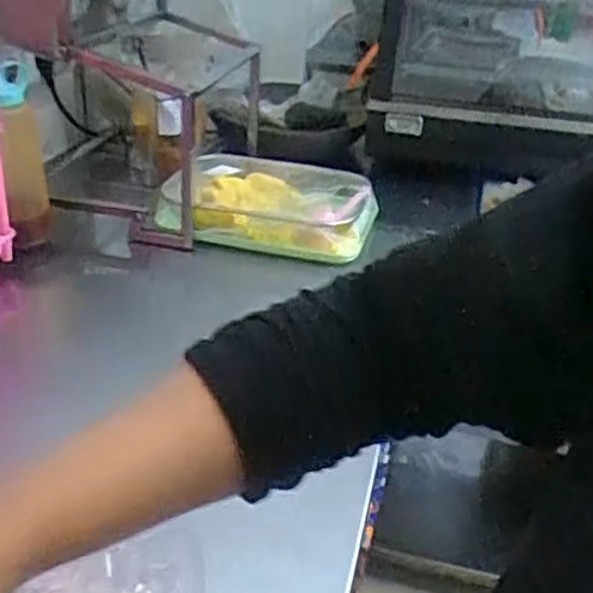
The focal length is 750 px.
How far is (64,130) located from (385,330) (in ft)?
3.525

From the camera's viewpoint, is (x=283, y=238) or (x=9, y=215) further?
(x=283, y=238)

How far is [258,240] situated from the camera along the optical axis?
3.560 ft

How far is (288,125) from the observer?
143.4 cm

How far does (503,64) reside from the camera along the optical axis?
4.625ft

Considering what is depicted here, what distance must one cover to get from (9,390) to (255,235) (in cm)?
40.1

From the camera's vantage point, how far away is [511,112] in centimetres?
132.4

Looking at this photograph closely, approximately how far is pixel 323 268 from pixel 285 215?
3.71 inches

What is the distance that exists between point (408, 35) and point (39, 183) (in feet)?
2.430

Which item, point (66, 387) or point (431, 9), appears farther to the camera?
point (431, 9)

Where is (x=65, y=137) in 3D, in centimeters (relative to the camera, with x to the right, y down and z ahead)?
(-41.0, -28.2, 131.3)

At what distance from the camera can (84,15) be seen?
39.18 inches

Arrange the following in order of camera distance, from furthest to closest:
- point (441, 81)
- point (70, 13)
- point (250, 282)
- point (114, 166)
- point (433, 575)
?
point (433, 575) → point (441, 81) → point (114, 166) → point (250, 282) → point (70, 13)

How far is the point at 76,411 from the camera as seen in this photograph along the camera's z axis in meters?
1.016

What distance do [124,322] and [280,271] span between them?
0.240 m

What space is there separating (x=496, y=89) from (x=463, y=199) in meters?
0.236

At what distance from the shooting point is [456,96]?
4.427ft

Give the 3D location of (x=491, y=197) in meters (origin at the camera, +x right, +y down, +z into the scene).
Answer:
(0.338, -0.171, 1.307)

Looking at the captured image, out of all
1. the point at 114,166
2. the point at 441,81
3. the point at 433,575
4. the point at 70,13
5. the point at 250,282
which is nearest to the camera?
the point at 70,13

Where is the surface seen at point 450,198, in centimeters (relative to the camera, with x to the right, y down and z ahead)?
(26.5, -16.8, 129.7)

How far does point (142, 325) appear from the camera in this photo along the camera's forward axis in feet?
3.571

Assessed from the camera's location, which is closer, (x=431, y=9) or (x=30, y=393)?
(x=30, y=393)

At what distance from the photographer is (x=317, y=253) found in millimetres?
1068
